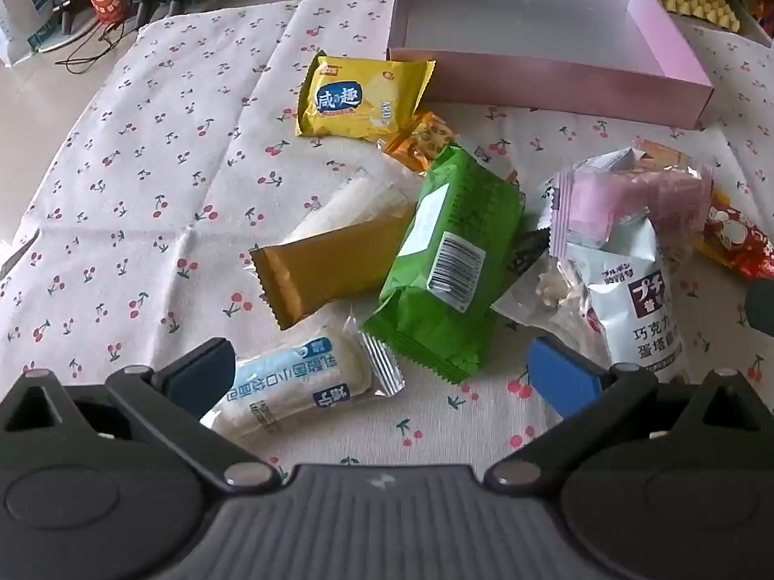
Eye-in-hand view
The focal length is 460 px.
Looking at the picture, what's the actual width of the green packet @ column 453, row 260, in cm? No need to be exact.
To grasp the green packet @ column 453, row 260, the gripper must open about 5 cm.
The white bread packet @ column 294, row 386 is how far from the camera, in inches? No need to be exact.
Along the camera's viewing axis, the white bread packet @ column 294, row 386 is 8 in out.
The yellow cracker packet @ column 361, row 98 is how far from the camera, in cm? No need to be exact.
From the viewpoint of this photo, the yellow cracker packet @ column 361, row 98 is 29 cm away.
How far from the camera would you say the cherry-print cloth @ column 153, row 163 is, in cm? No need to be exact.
The camera is separated from the cherry-print cloth @ column 153, row 163 by 32 cm.
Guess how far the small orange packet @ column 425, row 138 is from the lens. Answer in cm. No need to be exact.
The small orange packet @ column 425, row 138 sits 27 cm from the camera.
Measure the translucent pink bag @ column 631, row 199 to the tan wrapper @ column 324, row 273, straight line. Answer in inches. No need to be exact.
The translucent pink bag @ column 631, row 199 and the tan wrapper @ column 324, row 273 are 6 in apart.
